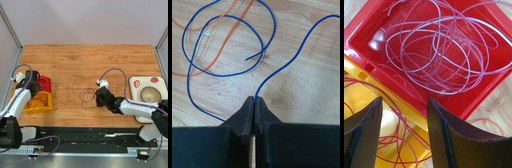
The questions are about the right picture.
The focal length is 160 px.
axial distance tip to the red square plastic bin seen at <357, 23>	1.4 in
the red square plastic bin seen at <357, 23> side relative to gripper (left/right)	left
